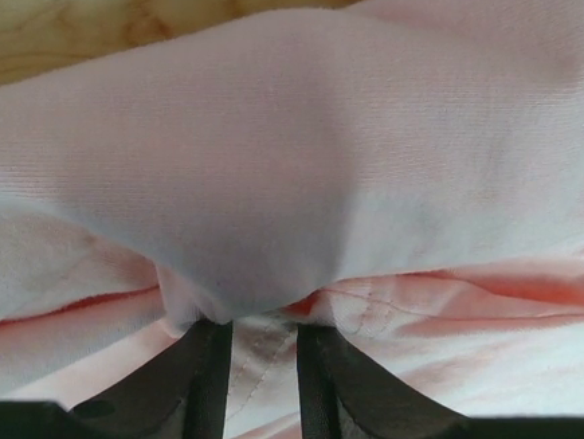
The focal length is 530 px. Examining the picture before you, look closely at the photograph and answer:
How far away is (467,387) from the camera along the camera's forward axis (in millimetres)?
176

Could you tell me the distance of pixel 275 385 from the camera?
151 mm

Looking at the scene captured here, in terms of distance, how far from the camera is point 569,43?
88mm

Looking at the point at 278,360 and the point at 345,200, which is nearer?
the point at 345,200

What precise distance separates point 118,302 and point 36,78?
0.183 feet

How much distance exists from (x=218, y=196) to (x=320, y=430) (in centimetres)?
4.2

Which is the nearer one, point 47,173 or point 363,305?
point 47,173

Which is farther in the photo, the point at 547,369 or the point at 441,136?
the point at 547,369

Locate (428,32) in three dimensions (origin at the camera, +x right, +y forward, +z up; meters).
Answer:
(0.023, 0.089, 0.031)

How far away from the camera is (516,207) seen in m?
0.101

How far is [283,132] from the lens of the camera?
3.37 inches

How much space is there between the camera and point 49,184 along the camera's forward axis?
0.081 meters

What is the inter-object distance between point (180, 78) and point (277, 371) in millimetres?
91

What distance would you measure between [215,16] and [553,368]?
157mm

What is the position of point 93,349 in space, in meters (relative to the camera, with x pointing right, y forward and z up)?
(-0.048, 0.123, -0.031)

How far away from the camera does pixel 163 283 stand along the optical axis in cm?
11.5

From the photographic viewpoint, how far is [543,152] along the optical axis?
94 millimetres

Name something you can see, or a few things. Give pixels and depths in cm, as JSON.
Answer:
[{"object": "cloth", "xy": [271, 181], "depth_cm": 8.8}]
